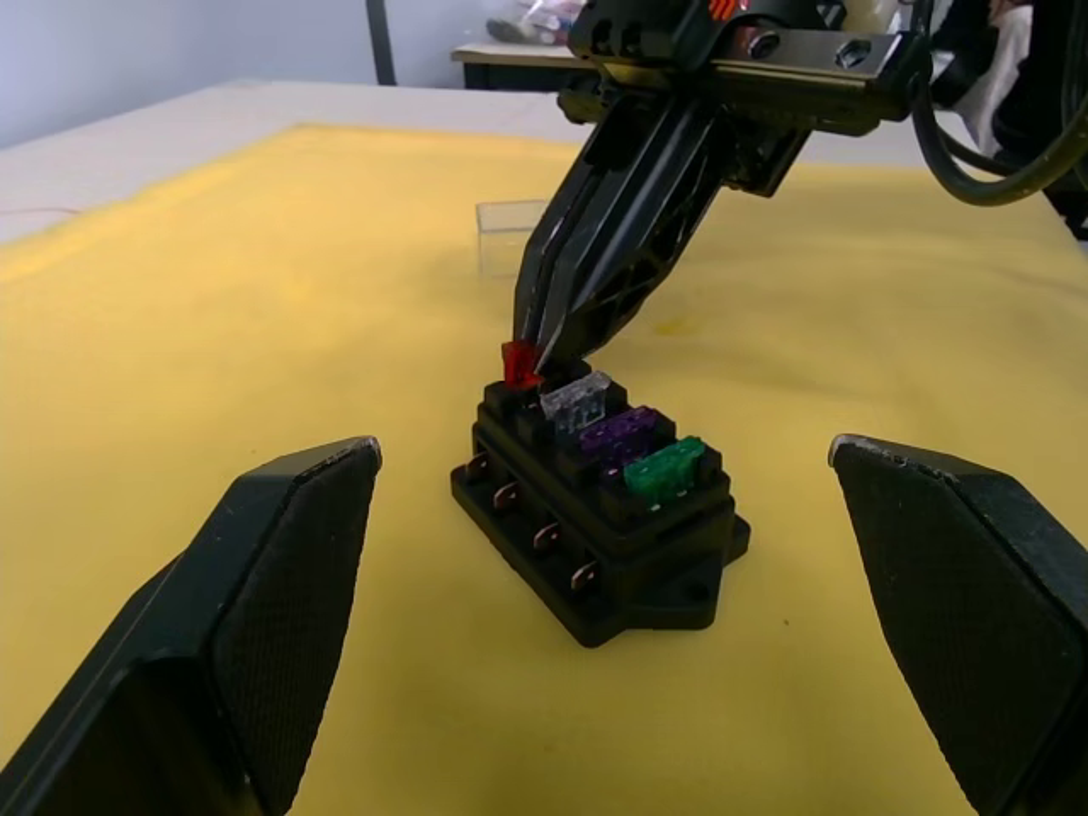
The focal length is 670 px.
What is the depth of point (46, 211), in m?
0.41
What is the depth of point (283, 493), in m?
0.07
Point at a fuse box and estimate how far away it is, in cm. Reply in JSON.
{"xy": [595, 510], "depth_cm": 14.6}
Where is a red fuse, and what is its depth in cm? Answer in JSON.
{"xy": [519, 359], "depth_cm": 17.2}
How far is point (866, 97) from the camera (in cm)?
13.6
